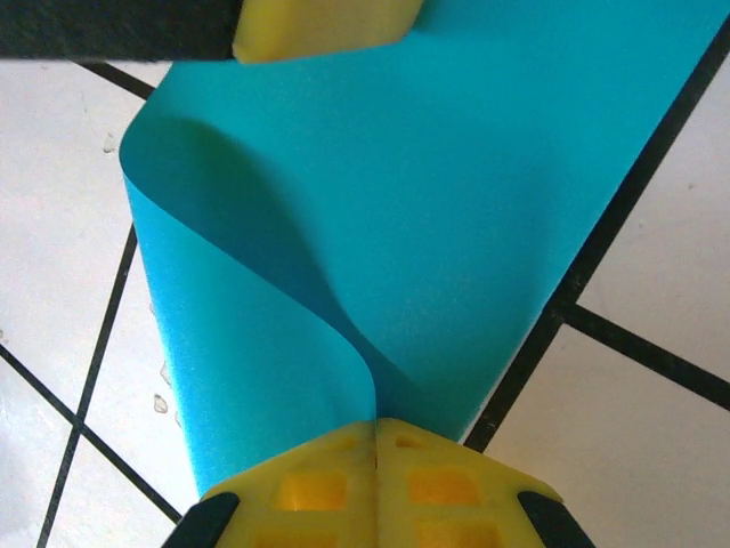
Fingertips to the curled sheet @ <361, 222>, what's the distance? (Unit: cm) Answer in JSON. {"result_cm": 4.6}
